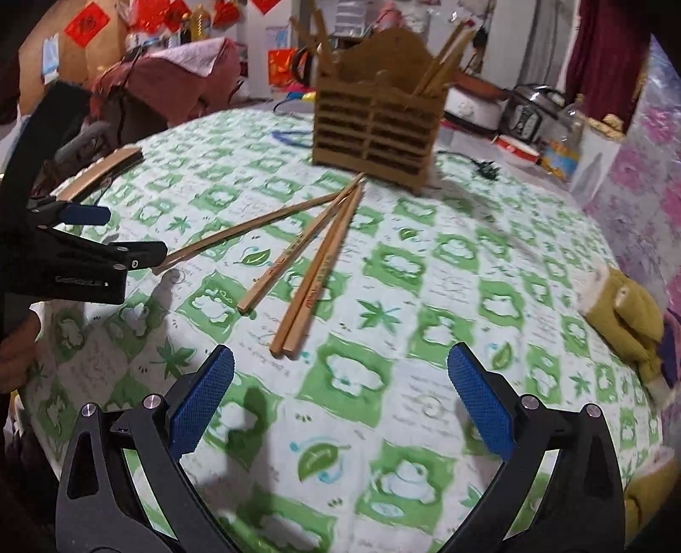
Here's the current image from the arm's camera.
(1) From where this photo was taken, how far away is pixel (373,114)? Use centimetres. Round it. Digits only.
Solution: 25
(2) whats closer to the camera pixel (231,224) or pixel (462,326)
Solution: pixel (462,326)
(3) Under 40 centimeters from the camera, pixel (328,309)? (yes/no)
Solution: yes
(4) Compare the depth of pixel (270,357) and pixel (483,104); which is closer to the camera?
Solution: pixel (270,357)
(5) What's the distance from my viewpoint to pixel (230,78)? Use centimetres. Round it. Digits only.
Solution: 148
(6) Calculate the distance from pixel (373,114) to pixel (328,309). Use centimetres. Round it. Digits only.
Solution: 22
